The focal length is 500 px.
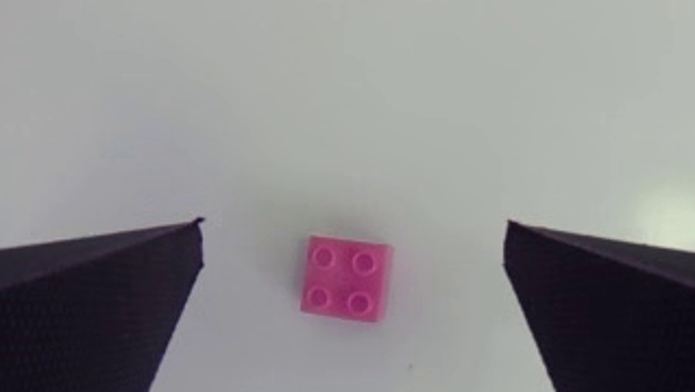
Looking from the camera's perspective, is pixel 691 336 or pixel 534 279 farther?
pixel 534 279

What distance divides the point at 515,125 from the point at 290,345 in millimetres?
137

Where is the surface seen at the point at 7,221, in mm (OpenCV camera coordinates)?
(-212, 25, 260)

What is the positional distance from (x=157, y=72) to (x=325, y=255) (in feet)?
0.450

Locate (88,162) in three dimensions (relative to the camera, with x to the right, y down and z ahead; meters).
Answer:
(-0.144, -0.014, 0.250)

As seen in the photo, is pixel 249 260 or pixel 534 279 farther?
pixel 249 260

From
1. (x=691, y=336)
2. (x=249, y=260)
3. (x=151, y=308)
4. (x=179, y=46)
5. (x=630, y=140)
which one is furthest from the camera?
(x=179, y=46)

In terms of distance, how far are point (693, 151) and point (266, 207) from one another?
0.646 ft

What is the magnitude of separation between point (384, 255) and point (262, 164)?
0.074 meters

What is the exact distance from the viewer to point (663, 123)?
0.188m

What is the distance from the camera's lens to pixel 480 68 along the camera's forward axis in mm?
210

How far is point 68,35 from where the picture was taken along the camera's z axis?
0.873 ft

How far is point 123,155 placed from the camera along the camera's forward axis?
0.802ft

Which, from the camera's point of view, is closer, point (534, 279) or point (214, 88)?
point (534, 279)

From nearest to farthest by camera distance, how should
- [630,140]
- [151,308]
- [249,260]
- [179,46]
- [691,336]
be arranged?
[691,336]
[151,308]
[630,140]
[249,260]
[179,46]

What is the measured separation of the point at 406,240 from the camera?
20.9 cm

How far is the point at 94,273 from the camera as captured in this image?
6.7cm

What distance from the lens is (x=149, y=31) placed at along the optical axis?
25.1 cm

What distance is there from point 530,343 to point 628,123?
0.341ft

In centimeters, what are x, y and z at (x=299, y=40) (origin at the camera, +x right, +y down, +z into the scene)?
(-2.3, -7.5, 23.0)

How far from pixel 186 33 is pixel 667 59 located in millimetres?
245

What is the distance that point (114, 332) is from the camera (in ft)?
0.236

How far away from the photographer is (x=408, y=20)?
219 mm
